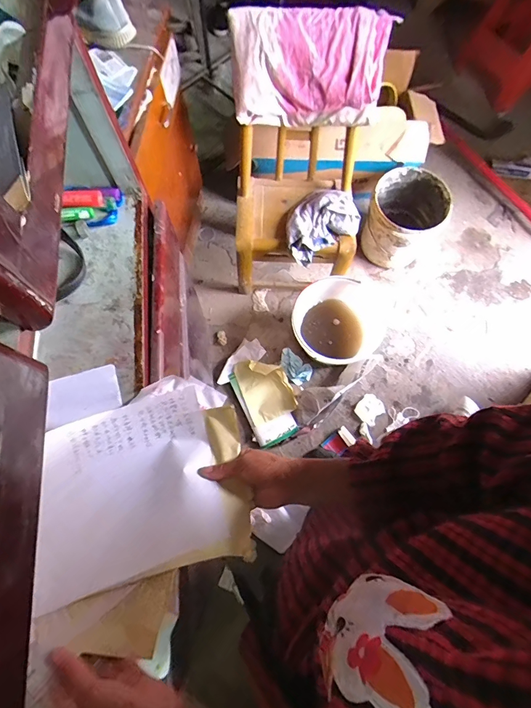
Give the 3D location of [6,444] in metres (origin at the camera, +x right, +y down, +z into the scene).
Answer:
(-0.138, 0.048, 0.196)

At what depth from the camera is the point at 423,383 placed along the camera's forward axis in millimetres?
1268

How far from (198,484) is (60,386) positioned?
0.826 ft

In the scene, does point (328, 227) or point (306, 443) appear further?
point (306, 443)

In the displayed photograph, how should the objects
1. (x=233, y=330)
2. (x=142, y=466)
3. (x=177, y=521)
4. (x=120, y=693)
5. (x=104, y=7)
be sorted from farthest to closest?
(x=233, y=330) > (x=104, y=7) > (x=142, y=466) > (x=177, y=521) > (x=120, y=693)

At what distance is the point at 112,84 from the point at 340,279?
76.0cm

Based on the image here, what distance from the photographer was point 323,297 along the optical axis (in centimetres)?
121.9

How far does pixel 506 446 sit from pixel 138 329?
47.8 centimetres

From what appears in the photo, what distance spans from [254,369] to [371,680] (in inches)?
41.59

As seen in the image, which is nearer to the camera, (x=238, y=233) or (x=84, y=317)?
(x=84, y=317)

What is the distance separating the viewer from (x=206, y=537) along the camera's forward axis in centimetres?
41.1

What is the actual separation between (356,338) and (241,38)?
860 millimetres

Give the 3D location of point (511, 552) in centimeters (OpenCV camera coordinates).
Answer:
(13.8, 11.1, 20.6)

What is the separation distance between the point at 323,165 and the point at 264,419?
814 millimetres

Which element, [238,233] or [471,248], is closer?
[238,233]

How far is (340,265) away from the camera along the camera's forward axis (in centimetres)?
117.0

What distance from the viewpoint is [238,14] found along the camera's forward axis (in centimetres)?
81.8

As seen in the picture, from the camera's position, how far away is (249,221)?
108.9cm

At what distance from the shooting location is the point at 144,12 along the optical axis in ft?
2.69

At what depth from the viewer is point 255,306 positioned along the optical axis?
4.438 ft

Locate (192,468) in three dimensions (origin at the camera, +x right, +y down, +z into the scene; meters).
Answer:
(-0.092, 0.145, 0.463)

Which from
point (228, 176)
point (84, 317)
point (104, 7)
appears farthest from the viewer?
point (228, 176)

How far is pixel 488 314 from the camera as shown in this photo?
1.39 meters
